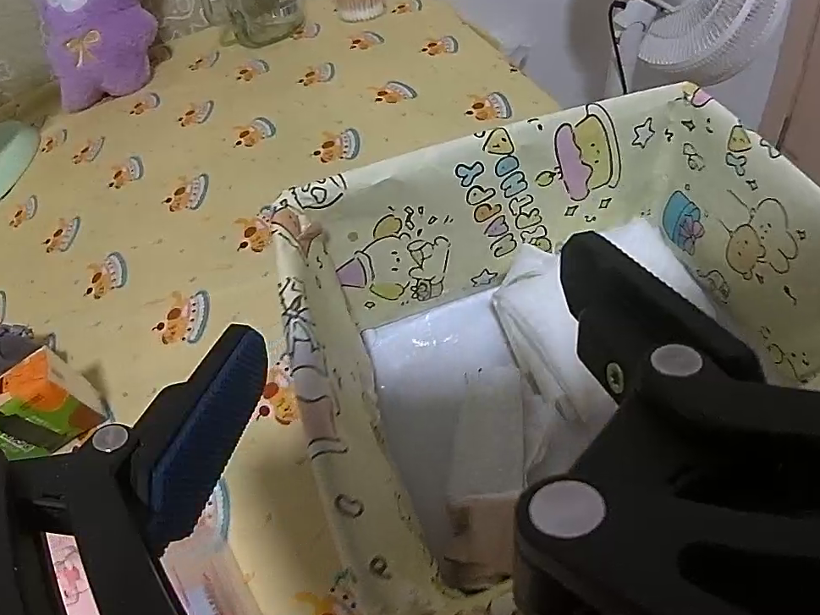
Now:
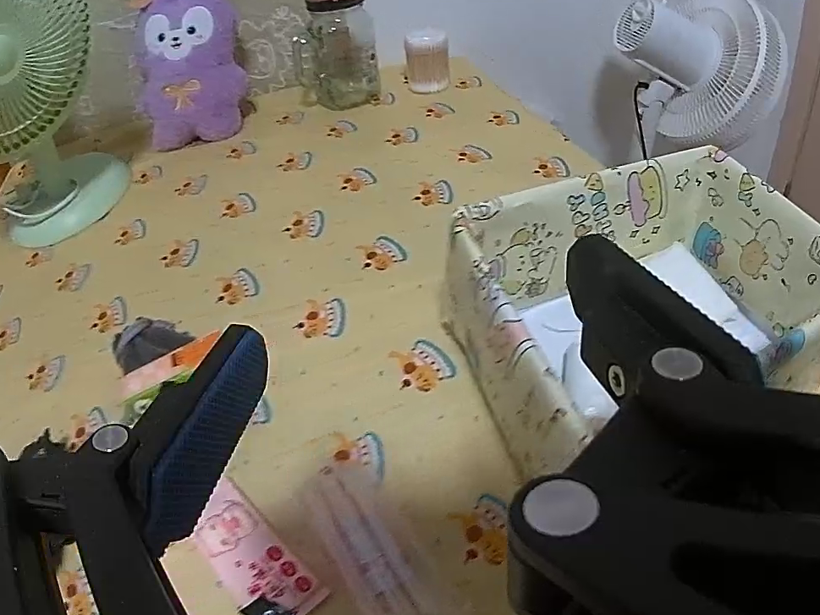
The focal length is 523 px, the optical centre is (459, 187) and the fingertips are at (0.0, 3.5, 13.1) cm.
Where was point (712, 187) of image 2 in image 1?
[689, 142]
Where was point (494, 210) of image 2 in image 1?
[336, 193]
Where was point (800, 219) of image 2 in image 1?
[817, 203]
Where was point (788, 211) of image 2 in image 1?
[799, 190]
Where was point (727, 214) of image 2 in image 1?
[709, 183]
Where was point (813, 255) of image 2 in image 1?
out of view
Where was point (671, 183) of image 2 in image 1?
[626, 138]
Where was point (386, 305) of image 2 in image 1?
[252, 300]
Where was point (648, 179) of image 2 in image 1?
[588, 134]
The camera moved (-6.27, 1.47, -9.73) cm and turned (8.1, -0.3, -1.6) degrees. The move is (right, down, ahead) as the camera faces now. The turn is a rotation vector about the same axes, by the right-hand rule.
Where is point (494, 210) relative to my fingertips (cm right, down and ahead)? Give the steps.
In image 1: (336, 193)
Lens distortion: small
Corrected for the turn = (336, 193) rotated by (-8.1, 0.3, 1.6) degrees = (336, 264)
Shift in x = 336 - 494 = -158 px
Pixels from centre = 336 - 459 = -123 px
Depth = (focal length * move right - pixels from centre * move ahead) / shift = (523 * (-6.27) - (-123) * (-9.73)) / (-158) = (-3279.21 - 1196.79) / (-158) = -4476 / (-158) = 28.3 cm
Right of the camera = (x - centre x) * depth / focal length = (494 - 459) * 28.3 / 523 = 1.9 cm
Down from the camera = (y - centre y) * depth / focal length = (210 - 187) * 28.3 / 523 = 1.2 cm
From the fingertips = (right, down, depth) - fingertips = (1.9, 1.2, 28.3) - (0.0, 3.5, 13.1) = (1.9, -2.3, 15.2) cm
Between the fingers? no
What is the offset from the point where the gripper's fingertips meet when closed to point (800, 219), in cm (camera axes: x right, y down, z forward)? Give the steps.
In image 1: (817, 203)
Lens distortion: noticeable, but triangulation still works here
Corrected for the turn = (817, 203) rotated by (-8.1, 0.3, 1.6) degrees = (825, 288)
Shift in y = 288 - 219 = 69 px
Pixels from centre = 288 - 187 = 101 px
Depth = (focal length * move down - pixels from centre * move ahead) / shift = (523 * 1.47 - 101 * (-9.73)) / 69 = (768.81 - (-982.73)) / 69 = 1751.54 / 69 = 25.4 cm
Right of the camera: about 19.7 cm
Down from the camera: about 1.8 cm
From the fingertips = (right, down, depth) - fingertips = (19.7, 1.8, 25.4) - (0.0, 3.5, 13.1) = (19.7, -1.7, 12.3) cm
Between the fingers? no
